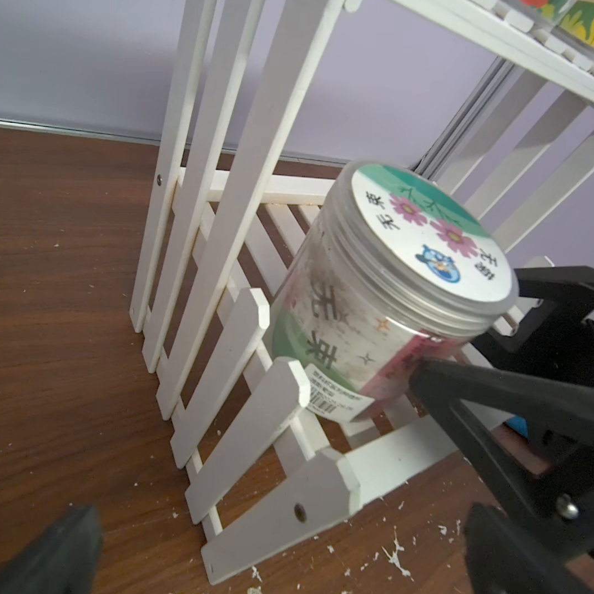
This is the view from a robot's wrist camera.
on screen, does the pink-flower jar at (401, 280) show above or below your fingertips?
above
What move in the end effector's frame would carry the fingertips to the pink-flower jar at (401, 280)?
right: 1.8in; up: 1.4in; forward: 2.3in
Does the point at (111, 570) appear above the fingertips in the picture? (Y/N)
N
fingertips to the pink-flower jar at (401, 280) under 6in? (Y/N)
Y
